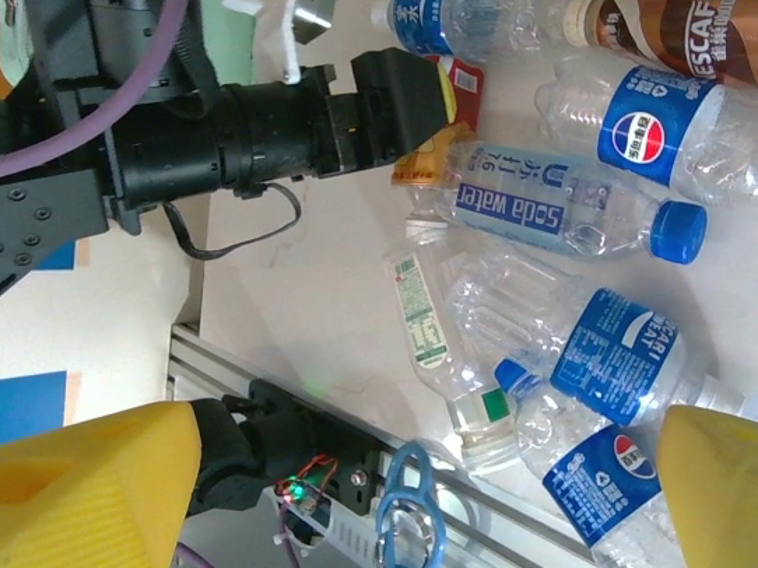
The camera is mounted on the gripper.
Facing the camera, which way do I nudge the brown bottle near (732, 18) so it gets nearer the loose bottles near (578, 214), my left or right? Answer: right
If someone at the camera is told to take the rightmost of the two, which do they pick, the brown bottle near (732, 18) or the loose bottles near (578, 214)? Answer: the brown bottle
